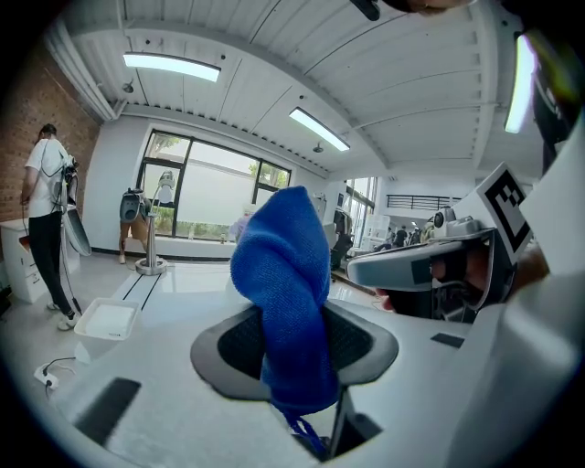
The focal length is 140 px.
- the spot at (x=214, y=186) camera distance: 110.1 in
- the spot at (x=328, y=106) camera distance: 56.9 in
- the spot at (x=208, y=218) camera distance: 110.5 in
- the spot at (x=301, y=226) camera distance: 4.0 in
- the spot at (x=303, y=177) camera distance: 149.0 in
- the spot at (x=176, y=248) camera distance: 89.5 in
